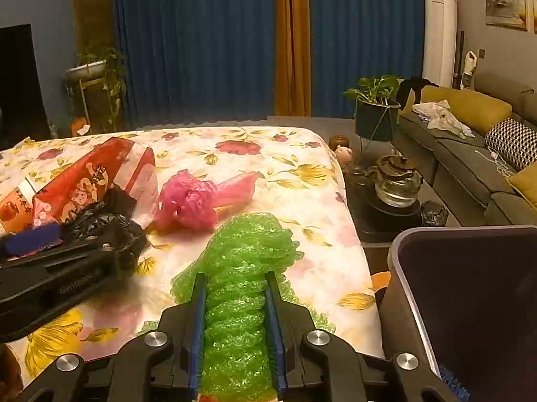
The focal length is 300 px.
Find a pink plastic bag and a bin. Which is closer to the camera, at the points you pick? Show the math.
Pink plastic bag: at (190, 200), depth ≈ 27.2 cm
Bin: at (475, 297), depth ≈ 20.8 cm
Comparison: 20.8 < 27.2
Closer to the camera: bin
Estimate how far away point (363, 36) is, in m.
2.325
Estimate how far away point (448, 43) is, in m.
1.922
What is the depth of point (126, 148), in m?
0.290
